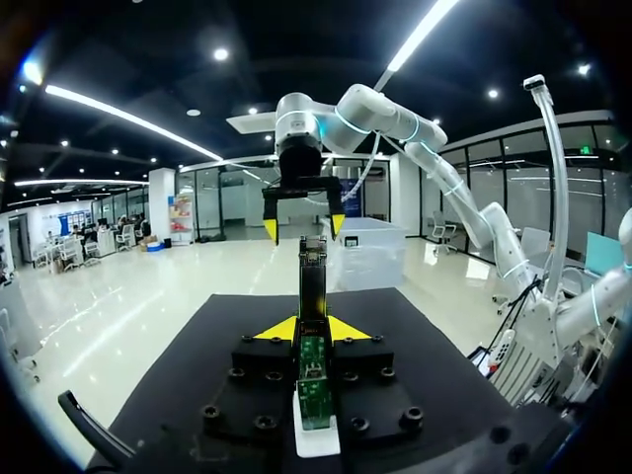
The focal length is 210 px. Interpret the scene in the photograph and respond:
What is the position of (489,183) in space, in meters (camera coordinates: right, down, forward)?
(3.471, -1.160, 3.036)

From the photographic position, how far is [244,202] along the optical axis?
551.8 centimetres

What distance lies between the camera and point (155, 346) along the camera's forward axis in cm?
120.7

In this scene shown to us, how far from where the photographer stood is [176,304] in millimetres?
1959

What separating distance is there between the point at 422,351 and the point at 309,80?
3.082 m

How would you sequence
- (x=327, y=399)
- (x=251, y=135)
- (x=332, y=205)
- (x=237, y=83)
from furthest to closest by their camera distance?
(x=251, y=135), (x=237, y=83), (x=332, y=205), (x=327, y=399)

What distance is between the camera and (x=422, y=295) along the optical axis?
2.176 m

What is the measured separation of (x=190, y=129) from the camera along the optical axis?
3086mm

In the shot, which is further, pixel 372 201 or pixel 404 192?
pixel 372 201

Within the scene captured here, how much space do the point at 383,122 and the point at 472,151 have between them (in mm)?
4614

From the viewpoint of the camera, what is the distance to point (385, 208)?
5722 mm

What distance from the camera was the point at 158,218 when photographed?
467.9 centimetres

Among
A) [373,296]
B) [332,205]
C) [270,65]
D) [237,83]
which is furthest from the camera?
[237,83]

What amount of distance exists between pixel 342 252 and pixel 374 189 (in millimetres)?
3949

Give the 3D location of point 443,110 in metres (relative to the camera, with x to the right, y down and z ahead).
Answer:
(2.142, -2.220, 2.543)

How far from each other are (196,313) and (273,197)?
1.549 ft

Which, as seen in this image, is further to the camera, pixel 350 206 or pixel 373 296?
pixel 350 206

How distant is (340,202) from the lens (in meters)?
0.343

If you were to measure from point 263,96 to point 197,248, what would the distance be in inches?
156.64

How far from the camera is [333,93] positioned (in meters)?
2.576

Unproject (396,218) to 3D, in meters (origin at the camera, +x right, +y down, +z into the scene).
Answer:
(2.138, -0.590, 5.387)

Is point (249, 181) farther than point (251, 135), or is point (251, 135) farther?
point (249, 181)

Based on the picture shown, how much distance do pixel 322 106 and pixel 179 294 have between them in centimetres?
276.3
